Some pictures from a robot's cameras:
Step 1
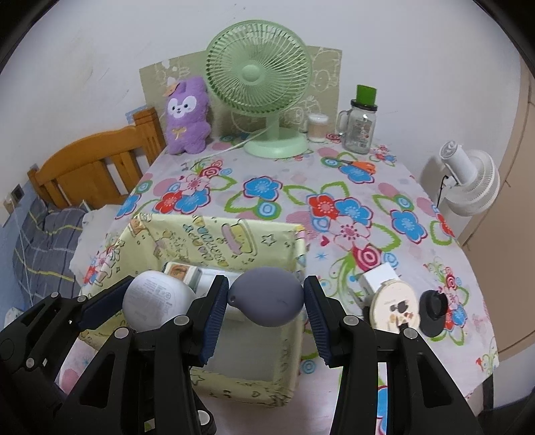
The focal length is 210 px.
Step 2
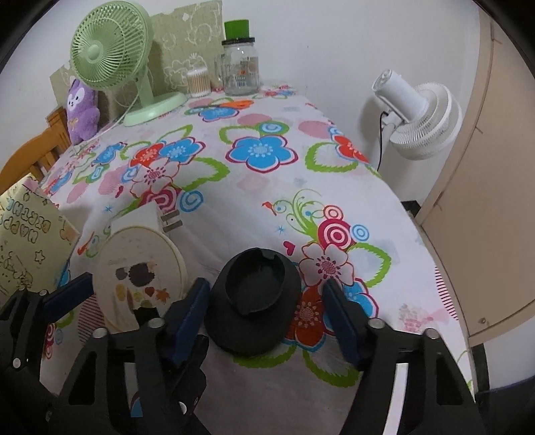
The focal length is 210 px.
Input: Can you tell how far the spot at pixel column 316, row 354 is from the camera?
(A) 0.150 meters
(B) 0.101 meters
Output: (B) 0.101 meters
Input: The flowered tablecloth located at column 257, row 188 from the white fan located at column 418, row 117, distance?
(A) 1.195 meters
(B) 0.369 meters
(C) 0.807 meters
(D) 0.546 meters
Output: (D) 0.546 meters
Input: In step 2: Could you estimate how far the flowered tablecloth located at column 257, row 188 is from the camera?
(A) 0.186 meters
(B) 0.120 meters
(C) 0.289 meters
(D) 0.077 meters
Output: (A) 0.186 meters
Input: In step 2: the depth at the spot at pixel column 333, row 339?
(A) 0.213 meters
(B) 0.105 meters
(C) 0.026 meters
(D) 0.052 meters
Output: (B) 0.105 meters
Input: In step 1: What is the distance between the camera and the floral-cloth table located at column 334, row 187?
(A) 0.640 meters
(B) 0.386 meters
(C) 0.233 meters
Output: (B) 0.386 meters
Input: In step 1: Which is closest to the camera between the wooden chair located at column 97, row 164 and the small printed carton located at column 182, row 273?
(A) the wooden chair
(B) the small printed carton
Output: (B) the small printed carton
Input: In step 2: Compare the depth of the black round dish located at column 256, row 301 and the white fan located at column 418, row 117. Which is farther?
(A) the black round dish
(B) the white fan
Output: (B) the white fan
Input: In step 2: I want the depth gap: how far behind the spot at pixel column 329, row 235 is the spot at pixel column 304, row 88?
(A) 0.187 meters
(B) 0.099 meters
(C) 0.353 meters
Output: (C) 0.353 meters
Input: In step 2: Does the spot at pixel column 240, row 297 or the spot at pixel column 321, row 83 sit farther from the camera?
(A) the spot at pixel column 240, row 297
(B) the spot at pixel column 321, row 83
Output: (B) the spot at pixel column 321, row 83
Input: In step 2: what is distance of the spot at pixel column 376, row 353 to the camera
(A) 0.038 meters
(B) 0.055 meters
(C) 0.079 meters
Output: (B) 0.055 meters
